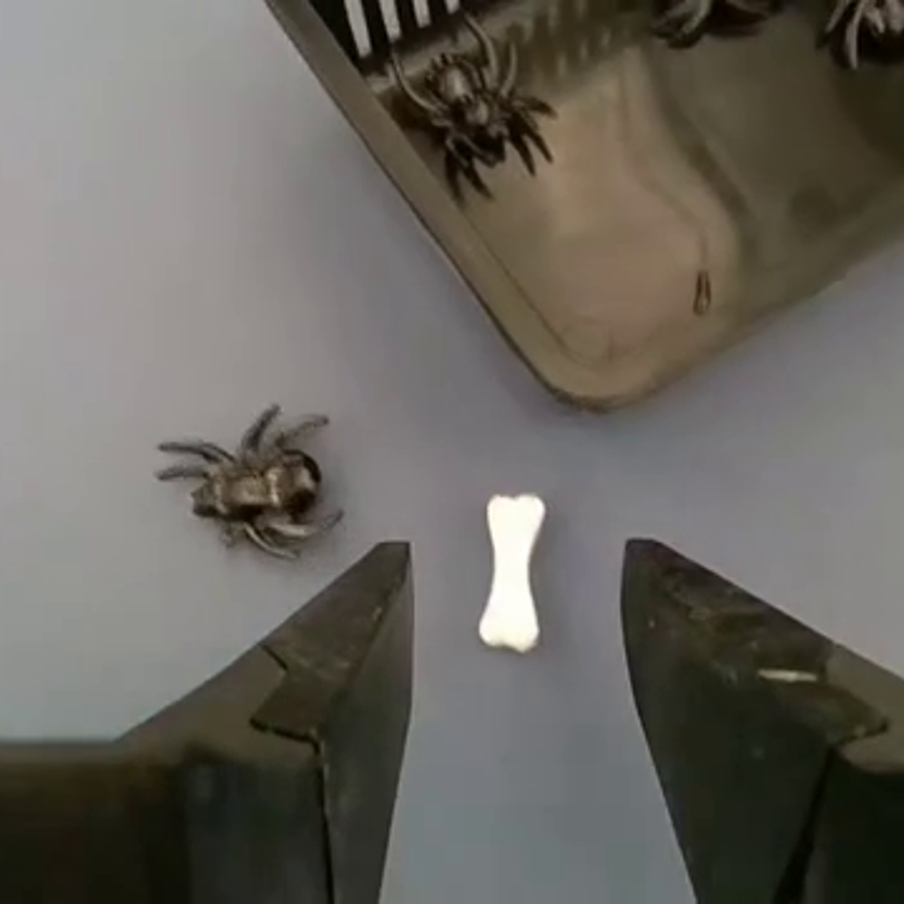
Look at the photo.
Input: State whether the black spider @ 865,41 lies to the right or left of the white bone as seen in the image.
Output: Right
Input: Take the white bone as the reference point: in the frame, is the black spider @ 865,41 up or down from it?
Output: Up
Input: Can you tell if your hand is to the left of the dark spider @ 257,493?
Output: No
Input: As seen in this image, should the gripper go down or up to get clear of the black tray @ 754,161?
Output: Down
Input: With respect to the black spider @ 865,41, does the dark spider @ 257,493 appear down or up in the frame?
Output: Down
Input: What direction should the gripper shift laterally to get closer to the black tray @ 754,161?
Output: Right
